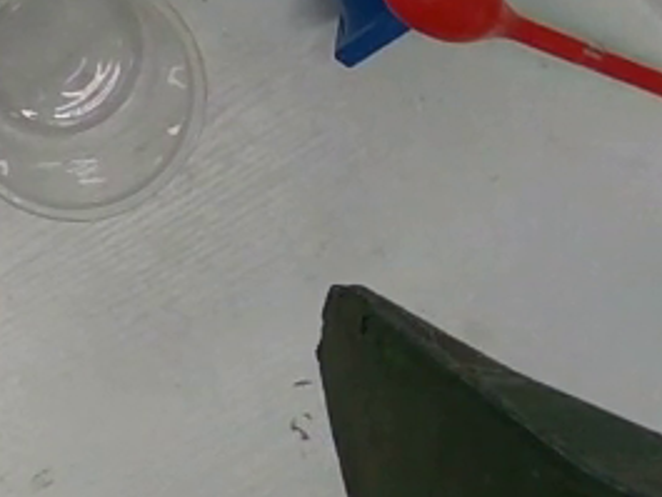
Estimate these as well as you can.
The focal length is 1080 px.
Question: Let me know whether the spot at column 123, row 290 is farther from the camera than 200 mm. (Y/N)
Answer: Y

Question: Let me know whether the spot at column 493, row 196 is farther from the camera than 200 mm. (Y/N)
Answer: Y

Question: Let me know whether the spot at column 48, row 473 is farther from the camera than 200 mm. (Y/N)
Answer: Y

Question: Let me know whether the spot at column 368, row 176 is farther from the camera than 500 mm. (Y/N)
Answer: N

